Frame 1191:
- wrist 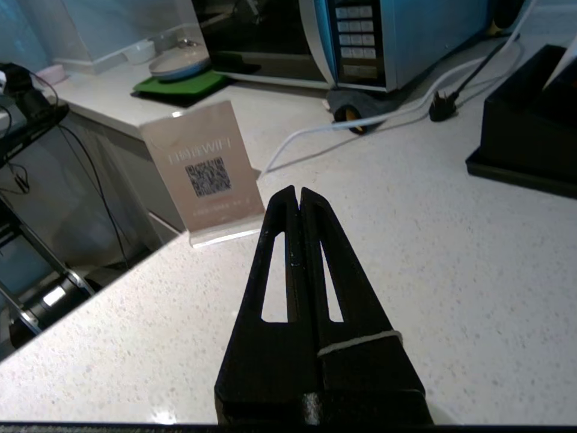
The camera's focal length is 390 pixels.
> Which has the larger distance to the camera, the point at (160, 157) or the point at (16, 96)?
the point at (16, 96)
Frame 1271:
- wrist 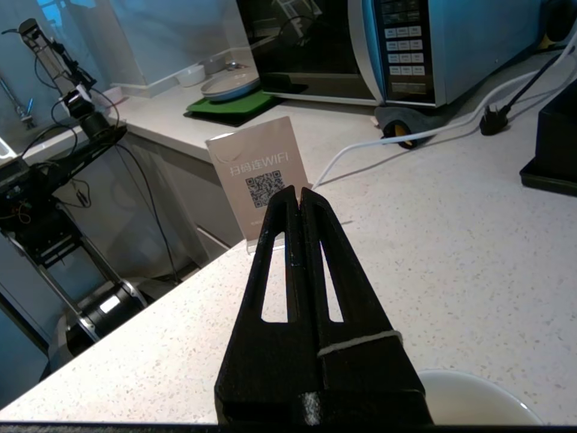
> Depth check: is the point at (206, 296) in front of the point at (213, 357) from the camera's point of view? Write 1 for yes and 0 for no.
0
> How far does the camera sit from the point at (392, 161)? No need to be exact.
about 24 inches
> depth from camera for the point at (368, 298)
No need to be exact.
about 4 inches
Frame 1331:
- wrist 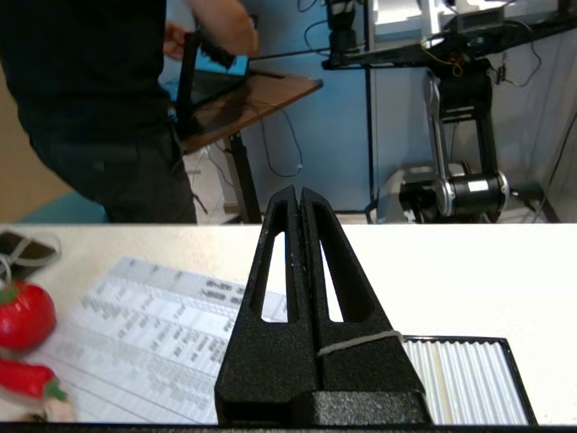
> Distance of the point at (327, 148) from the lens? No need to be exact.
about 70 inches
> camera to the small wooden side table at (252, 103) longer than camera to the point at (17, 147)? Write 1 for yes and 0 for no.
0
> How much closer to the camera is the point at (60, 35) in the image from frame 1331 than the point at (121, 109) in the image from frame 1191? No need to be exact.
15 inches
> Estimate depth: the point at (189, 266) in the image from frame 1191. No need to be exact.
about 18 inches
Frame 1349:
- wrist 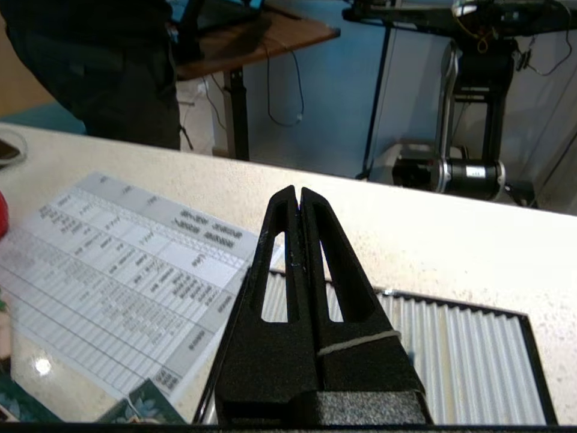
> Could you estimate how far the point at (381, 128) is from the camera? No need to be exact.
about 69 inches
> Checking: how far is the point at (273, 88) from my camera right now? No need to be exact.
about 65 inches
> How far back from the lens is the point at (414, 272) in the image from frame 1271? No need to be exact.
about 16 inches
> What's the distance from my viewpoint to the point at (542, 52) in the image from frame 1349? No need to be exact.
about 54 inches
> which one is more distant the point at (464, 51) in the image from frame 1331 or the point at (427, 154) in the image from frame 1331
the point at (427, 154) in the image from frame 1331
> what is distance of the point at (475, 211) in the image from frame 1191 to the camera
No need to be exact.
about 17 inches
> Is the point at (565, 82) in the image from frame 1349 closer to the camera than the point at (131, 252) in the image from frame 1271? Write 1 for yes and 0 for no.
1
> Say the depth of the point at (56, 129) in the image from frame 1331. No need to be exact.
about 27 inches
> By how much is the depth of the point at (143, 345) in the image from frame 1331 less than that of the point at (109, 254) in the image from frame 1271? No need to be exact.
46 inches
